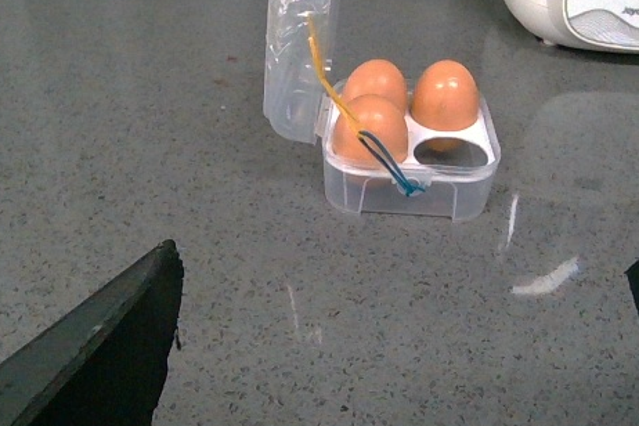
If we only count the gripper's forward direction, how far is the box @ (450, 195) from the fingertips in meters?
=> 0.168 m
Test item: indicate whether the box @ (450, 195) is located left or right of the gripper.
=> Right
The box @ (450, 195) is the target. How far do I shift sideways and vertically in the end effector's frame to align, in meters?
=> 0.041 m right, then 0.104 m down
